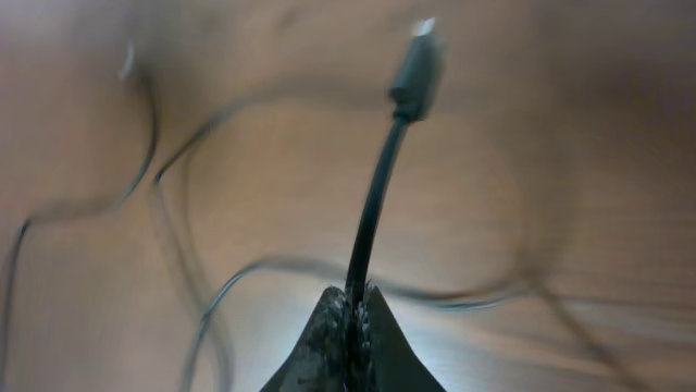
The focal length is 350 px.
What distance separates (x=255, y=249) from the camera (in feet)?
1.05

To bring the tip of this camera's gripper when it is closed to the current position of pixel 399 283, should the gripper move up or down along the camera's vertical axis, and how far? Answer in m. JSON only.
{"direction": "down", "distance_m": 0.035}

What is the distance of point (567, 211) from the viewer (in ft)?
0.81

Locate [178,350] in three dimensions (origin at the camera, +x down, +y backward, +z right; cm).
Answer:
(14.9, -33.7, -15.9)

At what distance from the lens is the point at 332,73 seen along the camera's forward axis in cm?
31.3

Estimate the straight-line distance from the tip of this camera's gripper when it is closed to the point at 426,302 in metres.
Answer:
0.19

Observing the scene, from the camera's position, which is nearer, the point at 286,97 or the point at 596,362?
the point at 596,362

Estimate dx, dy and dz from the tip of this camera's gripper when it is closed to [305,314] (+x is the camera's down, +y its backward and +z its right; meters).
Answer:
(0.067, -0.205, -0.033)

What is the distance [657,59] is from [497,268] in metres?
0.18

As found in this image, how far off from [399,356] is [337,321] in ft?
0.07

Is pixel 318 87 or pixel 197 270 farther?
pixel 197 270

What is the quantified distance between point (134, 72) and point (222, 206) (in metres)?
0.20

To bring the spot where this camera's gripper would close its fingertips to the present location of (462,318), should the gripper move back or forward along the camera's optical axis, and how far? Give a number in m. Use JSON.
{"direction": "forward", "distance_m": 0.166}

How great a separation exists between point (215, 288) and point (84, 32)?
0.36m

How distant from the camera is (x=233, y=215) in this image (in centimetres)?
33.1

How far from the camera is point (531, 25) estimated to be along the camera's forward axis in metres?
0.26

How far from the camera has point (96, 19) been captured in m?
0.42

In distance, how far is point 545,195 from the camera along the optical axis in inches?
9.88

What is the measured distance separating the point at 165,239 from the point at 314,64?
0.740 feet

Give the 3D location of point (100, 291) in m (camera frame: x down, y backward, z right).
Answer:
(0.104, -0.375, -0.262)

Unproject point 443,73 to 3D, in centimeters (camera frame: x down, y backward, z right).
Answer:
(-9.7, -28.2, 7.9)

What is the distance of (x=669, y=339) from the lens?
0.726ft

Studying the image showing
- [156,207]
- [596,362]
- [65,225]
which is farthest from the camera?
[65,225]

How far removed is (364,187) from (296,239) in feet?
0.25

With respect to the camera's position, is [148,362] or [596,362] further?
[148,362]

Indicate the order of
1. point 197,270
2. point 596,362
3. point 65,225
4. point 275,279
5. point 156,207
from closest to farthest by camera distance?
point 596,362
point 275,279
point 197,270
point 156,207
point 65,225

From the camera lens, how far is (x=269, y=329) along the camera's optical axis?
309 mm
